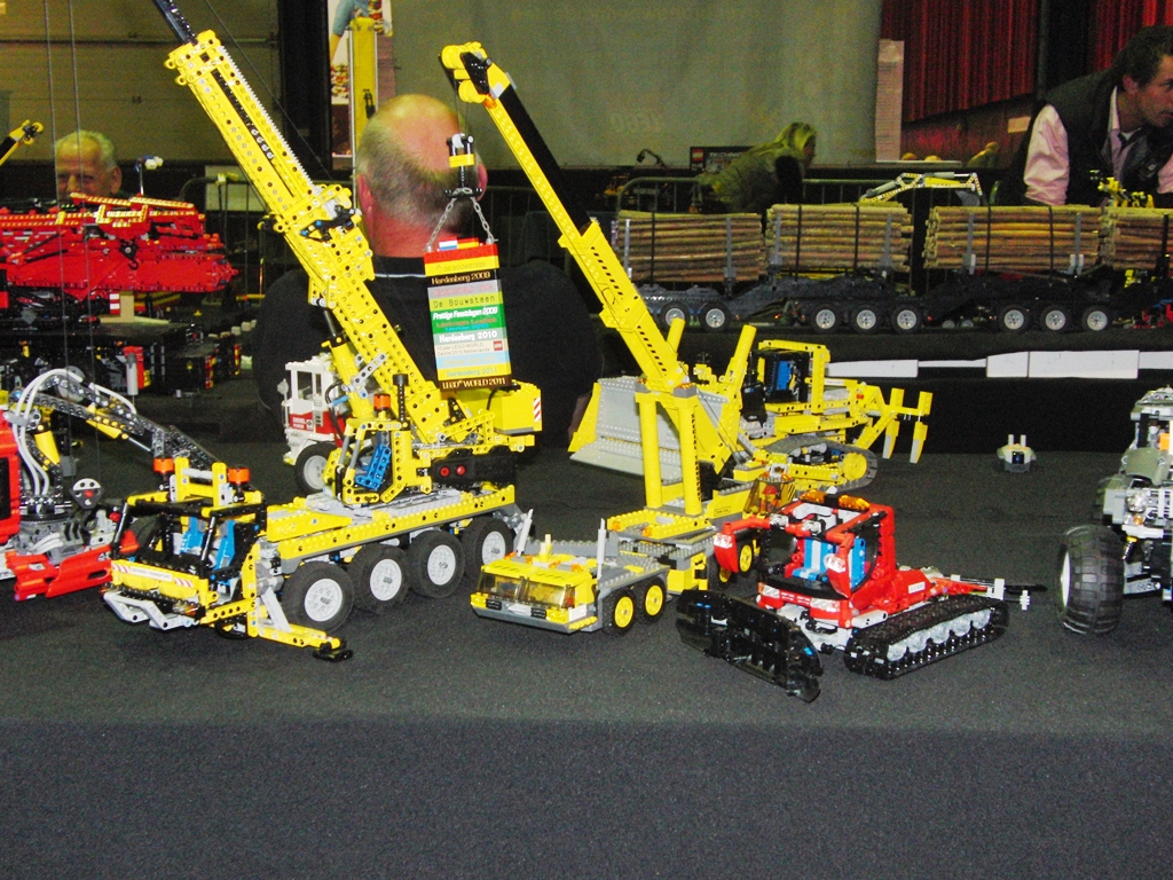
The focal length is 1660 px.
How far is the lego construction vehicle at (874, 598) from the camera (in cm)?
146.1
